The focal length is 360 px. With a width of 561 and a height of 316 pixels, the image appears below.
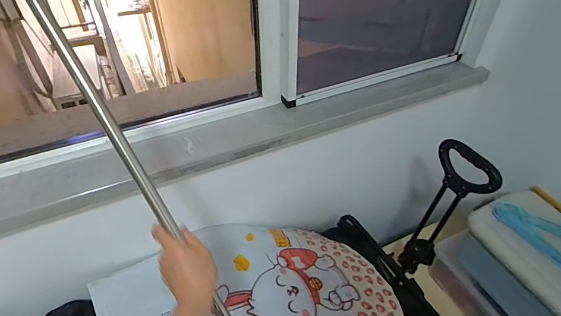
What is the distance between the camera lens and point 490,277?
0.940 metres

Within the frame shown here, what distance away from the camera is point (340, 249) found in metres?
0.999

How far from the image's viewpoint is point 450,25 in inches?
40.03

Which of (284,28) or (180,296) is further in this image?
(284,28)

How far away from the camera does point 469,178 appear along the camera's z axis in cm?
82.6

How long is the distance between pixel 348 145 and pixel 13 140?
41.03 inches

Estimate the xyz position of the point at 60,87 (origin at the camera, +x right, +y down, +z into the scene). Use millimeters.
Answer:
(-1313, -423, 2139)

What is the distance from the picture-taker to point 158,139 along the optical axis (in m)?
0.733

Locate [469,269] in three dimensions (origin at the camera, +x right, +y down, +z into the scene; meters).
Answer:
(0.526, 0.309, 0.996)

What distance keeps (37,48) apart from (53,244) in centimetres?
166.1

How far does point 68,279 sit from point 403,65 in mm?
1119

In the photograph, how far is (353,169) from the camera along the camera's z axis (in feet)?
4.662

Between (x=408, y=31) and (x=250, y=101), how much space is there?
56.4 cm

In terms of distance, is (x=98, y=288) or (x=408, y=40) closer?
(x=98, y=288)

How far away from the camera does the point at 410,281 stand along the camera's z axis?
991mm

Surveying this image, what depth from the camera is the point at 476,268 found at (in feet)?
3.198

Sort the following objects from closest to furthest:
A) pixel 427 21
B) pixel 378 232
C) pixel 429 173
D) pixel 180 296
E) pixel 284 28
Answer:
1. pixel 180 296
2. pixel 284 28
3. pixel 427 21
4. pixel 429 173
5. pixel 378 232

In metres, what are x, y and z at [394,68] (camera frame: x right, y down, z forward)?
(0.359, -0.284, 1.133)

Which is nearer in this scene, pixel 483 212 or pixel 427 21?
pixel 483 212

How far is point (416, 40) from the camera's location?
3.580 ft

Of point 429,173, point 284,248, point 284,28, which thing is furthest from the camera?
point 429,173

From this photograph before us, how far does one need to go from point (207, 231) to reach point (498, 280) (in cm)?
75.2

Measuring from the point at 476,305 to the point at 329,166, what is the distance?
68.0cm
